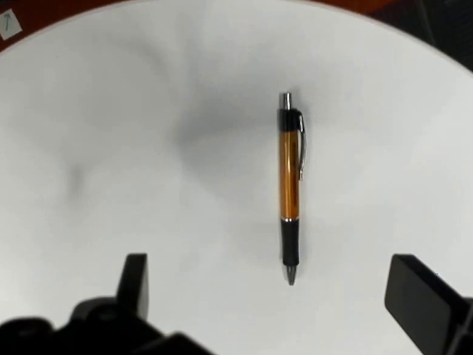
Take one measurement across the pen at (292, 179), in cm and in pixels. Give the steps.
Physical size ≈ 13.7 cm
Edge pixels: (291, 93), (294, 279)
Size in the image = √((294 − 291)² + (279 − 93)²) = 186 px
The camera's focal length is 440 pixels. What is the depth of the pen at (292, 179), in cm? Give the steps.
Depth = focal length × physical size / size in the image = 440 × 13.7 / 186 = 32.4 cm
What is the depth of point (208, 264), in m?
0.339
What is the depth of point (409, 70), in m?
0.304
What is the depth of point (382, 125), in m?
0.318
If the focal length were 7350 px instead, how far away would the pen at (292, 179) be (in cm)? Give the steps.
Depth = focal length × physical size / size in the image = 7350 × 13.7 / 186 = 541.4 cm
